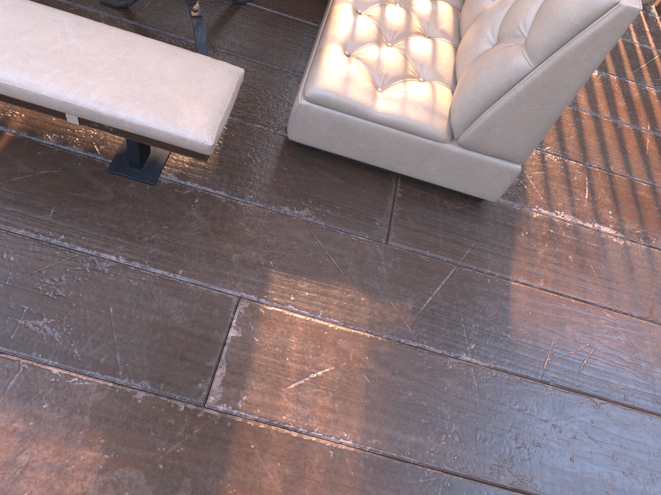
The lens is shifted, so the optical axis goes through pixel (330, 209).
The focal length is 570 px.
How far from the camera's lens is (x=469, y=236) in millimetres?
1953

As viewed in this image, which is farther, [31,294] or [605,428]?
[605,428]

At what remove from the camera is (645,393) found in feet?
5.78

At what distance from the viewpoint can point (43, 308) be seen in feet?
4.92

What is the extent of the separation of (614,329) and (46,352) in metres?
1.70

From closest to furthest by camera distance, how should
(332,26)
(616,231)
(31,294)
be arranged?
(31,294), (332,26), (616,231)

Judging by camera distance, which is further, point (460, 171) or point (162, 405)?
point (460, 171)

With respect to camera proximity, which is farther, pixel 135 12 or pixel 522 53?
pixel 135 12

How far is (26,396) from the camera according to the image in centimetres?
138

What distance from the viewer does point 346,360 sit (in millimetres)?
1607

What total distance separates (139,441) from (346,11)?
1.49 meters

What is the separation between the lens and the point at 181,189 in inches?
70.8

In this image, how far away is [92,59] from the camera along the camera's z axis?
1.49 m

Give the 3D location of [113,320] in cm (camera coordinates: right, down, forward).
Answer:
(-58, 30, 152)

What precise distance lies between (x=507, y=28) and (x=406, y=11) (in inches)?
20.1

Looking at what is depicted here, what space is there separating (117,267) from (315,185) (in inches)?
26.8

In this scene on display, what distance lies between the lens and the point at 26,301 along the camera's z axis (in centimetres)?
150

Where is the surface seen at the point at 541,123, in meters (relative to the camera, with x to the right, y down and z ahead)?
(0.62, -0.25, 1.68)

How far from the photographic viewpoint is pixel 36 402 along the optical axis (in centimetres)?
137

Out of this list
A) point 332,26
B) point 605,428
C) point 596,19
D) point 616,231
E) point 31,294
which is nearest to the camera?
point 596,19

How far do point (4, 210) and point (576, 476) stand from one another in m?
1.76

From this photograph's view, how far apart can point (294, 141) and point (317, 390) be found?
34.1 inches

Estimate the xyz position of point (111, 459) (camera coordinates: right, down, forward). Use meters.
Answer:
(-0.52, 0.59, 1.34)
